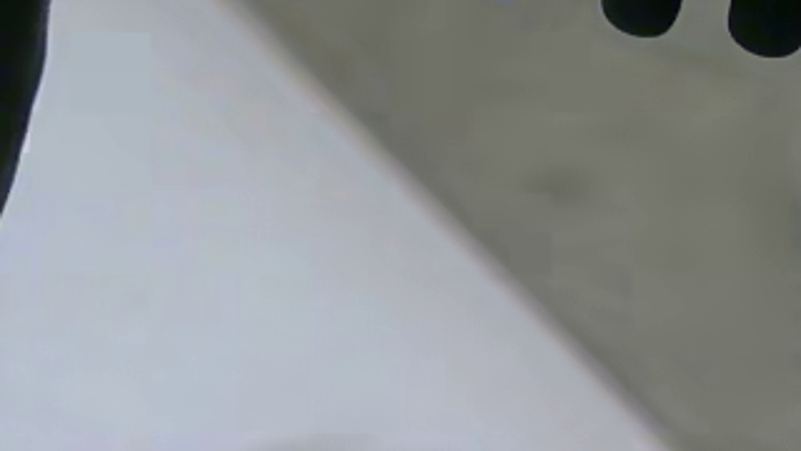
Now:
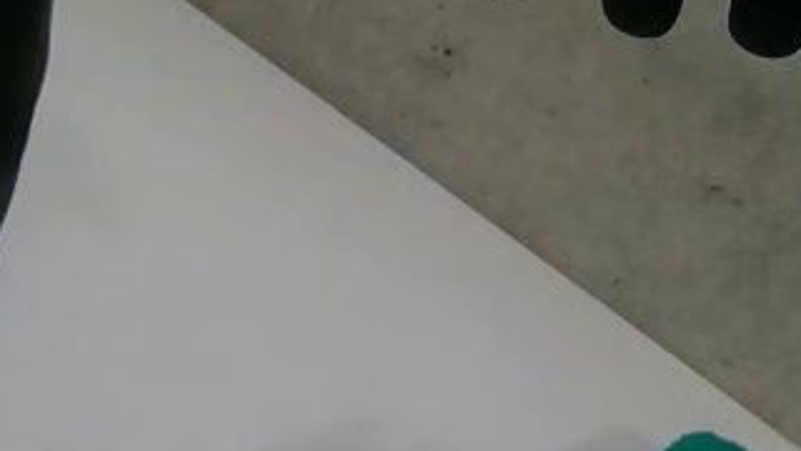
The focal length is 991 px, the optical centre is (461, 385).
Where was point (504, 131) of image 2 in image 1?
[606, 273]
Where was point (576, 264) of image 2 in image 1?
[660, 425]
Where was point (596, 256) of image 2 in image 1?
[683, 421]
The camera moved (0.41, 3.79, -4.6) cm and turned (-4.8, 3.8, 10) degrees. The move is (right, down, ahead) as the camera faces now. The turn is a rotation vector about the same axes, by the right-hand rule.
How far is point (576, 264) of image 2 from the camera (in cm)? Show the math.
Same point in image 1: (660, 425)
Lens distortion: small
Corrected for the turn = (660, 425) rotated by (4.8, -3.8, -10) degrees = (590, 313)
Parallax in y = 313 - 264 = 49 px
Pixels from centre = 313 - 385 = -72 px
Depth = (focal length × move down - pixels from centre × move ahead) / parallax = (991 × 3.79 - (-72) × (-4.6)) / 49 = (3755.89 - 331.2) / 49 = 3424.69 / 49 = 69.9 cm
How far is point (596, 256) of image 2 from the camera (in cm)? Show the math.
Same point in image 1: (683, 421)
Lens distortion: small
Corrected for the turn = (683, 421) rotated by (4.8, -3.8, -10) degrees = (611, 305)
Parallax in y = 305 - 256 = 49 px
Pixels from centre = 305 - 385 = -80 px
Depth = (focal length × move down - pixels from centre × move ahead) / parallax = (991 × 3.79 - (-80) × (-4.6)) / 49 = (3755.89 - 368) / 49 = 3387.89 / 49 = 69.1 cm
